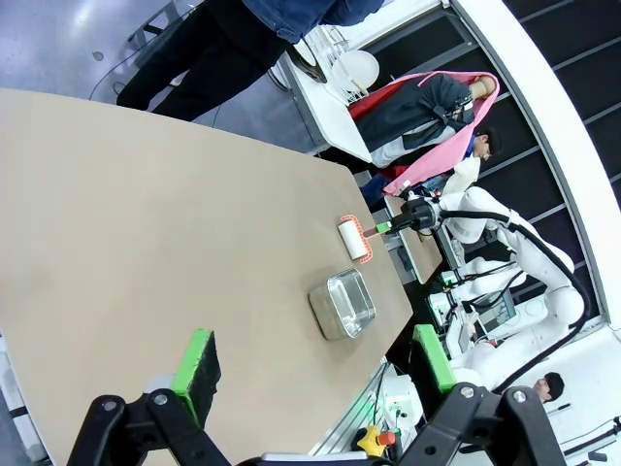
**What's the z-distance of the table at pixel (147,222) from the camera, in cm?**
42.7

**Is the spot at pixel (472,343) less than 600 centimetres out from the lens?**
Yep

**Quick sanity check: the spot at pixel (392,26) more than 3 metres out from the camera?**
Yep

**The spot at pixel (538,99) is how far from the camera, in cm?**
363.6

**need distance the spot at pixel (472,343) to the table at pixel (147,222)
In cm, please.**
287.4

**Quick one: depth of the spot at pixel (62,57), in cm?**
128.6

